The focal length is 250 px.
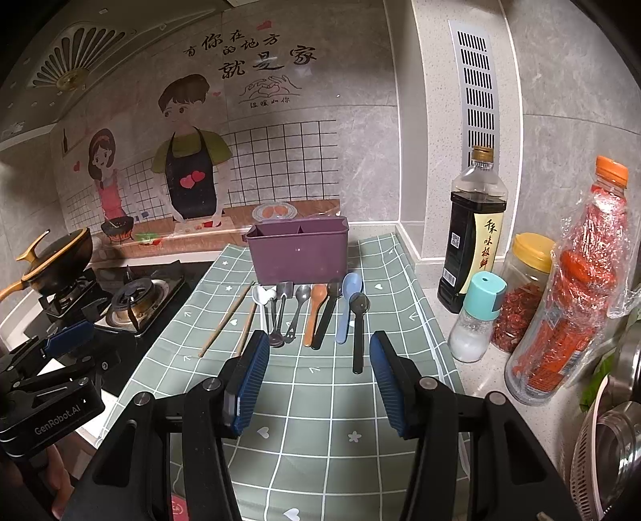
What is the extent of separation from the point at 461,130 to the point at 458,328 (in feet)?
0.99

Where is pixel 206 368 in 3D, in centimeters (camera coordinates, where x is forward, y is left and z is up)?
(30.7, 16.2, -13.8)

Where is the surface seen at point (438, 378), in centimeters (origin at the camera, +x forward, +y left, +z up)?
(25.8, -14.6, -13.2)

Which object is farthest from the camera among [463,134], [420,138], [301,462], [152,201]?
[152,201]

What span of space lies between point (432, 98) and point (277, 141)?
359mm

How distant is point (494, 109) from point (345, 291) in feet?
1.40

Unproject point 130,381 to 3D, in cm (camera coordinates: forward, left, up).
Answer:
(26.2, 28.6, -16.5)

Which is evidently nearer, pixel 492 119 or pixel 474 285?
pixel 474 285

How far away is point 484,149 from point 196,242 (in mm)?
714

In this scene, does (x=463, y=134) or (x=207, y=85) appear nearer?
(x=463, y=134)

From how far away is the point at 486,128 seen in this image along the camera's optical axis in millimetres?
282

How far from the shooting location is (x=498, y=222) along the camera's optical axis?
0.934 ft

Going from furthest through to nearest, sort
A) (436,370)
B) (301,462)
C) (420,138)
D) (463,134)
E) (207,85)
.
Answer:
(207,85), (420,138), (463,134), (436,370), (301,462)

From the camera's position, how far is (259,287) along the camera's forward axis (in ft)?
1.57

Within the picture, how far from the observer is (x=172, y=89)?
1.409 ft

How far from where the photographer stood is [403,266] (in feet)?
1.52

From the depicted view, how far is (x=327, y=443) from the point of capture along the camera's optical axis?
21.2 cm

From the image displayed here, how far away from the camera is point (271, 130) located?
1.634ft

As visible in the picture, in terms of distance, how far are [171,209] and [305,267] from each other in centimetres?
47.4

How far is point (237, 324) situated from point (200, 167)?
432 millimetres

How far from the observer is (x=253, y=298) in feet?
1.48

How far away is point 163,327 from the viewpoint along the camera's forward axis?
1.254 feet
